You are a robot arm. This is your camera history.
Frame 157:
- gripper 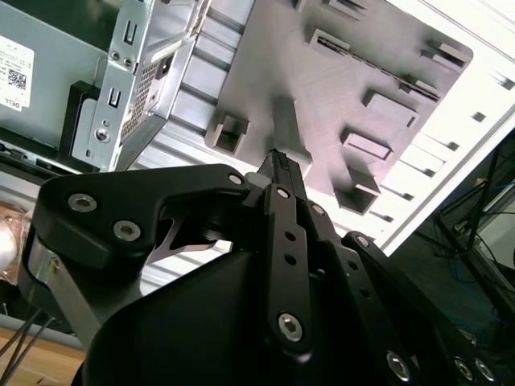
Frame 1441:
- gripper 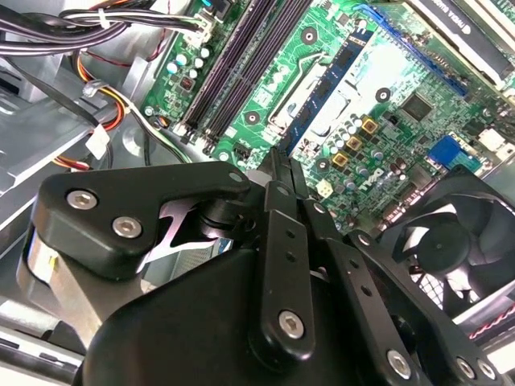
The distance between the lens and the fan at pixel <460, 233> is 20 cm.
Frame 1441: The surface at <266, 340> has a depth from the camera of 6 cm.
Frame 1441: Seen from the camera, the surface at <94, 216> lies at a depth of 7 cm.
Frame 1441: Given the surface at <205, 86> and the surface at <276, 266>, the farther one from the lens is the surface at <205, 86>.
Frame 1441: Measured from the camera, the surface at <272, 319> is 6 cm away.
